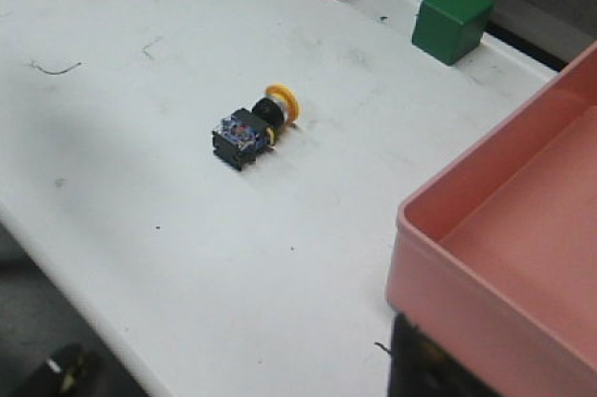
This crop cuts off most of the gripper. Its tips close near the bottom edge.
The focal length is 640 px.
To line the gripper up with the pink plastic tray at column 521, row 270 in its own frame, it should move 0.209 meters right and 0.139 meters down.
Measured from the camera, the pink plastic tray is 0.480 meters away.
